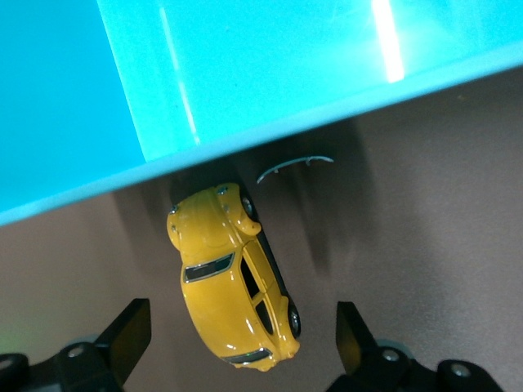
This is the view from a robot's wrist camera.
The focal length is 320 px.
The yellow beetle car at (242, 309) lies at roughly six inches from the camera.
